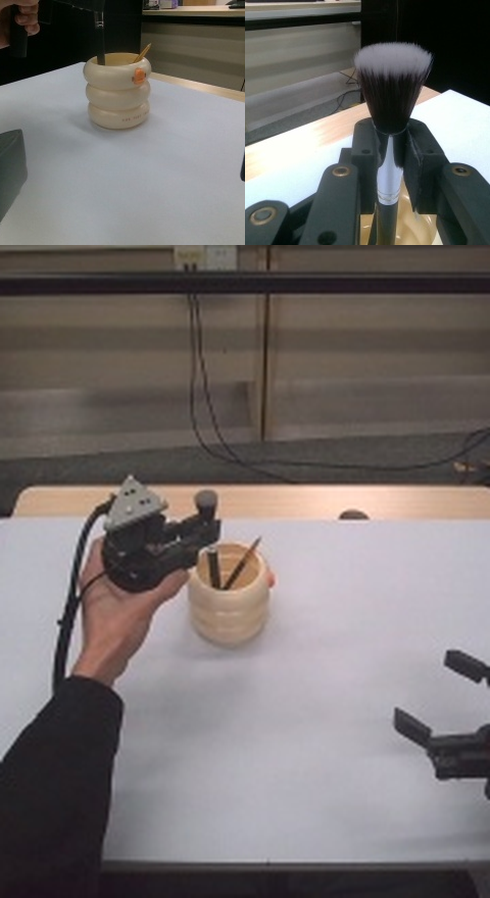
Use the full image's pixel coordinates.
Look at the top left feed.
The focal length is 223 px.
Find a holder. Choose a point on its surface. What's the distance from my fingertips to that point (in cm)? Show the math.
Where the fingertips would meet: at (130, 135), depth ~ 11.2 cm
Holder: at (117, 92), depth ~ 31.3 cm
Ahead = object depth - fingertip depth = 31.3 - 11.2 = 20.1 cm
Right of the fingertips ~ -0.2 cm
Down from the fingertips ~ -4.8 cm
Straight-line distance = sqrt(ahead**2 + right**2 + down**2) = sqrt(20.1**2 + (-0.2)**2 + (-4.8)**2) = 20.7 cm
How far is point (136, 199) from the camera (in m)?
0.23
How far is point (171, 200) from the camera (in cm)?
22.3
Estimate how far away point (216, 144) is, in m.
0.30
